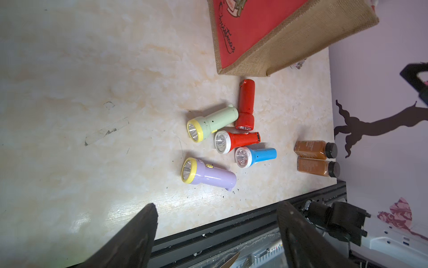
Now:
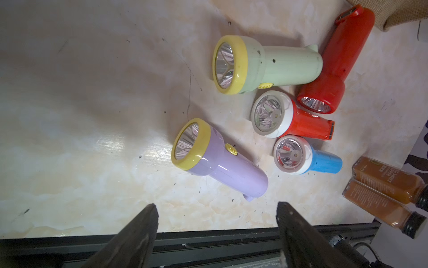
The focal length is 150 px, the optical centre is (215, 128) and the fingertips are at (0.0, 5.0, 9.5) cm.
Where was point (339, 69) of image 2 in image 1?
[246, 109]
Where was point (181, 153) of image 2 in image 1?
[186, 176]
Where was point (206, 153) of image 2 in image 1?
[197, 172]
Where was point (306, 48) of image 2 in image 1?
[227, 107]
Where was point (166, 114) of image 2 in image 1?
[174, 162]
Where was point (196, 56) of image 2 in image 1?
[180, 130]
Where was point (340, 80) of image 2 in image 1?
[249, 114]
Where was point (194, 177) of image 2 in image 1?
[196, 190]
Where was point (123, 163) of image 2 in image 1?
[160, 193]
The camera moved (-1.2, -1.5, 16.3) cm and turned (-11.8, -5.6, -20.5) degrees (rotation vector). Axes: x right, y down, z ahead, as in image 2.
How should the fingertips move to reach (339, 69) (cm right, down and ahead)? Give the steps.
Match in image 1: (246, 109)
Lens distortion: small
With the camera's turn undone = (246, 109) rotated by (11.8, 5.6, 20.5) degrees = (274, 92)
Shift in x = 274 - 339 = -65 px
Pixels from centre = 274 - 215 = 59 px
Depth = (focal length · move right - pixels from centre · move ahead) / shift = (150 · (-1.2) - 59 · 16.3) / (-65) = (-180 - 961.7) / (-65) = -1141.7 / (-65) = 17.6 cm
Right of the camera ≈ 14.6 cm
Down from the camera ≈ -6.5 cm
Offset = (right, down, depth) - fingertips = (14.6, -6.5, 17.6) - (0.0, 5.0, 9.5) = (14.6, -11.5, 8.1) cm
Between the fingers? no
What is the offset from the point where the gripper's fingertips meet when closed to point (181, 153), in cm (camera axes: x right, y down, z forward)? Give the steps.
Match in image 1: (186, 176)
Lens distortion: small, but non-square pixels can throw off triangulation
Depth ≈ 12.7 cm
Right of the camera ≈ -2.9 cm
Down from the camera ≈ 1.9 cm
Offset = (right, down, depth) - fingertips = (-2.9, 1.9, 12.7) - (0.0, 5.0, 9.5) = (-2.9, -3.1, 3.2) cm
Between the fingers? no
